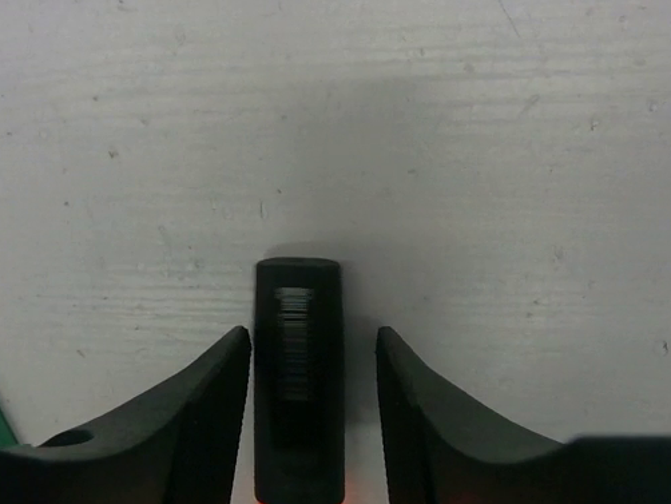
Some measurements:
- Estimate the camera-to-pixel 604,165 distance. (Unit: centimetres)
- about 13.4 cm
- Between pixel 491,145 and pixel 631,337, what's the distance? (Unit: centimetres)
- about 6.7 cm
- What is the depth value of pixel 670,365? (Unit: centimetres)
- about 14.4 cm
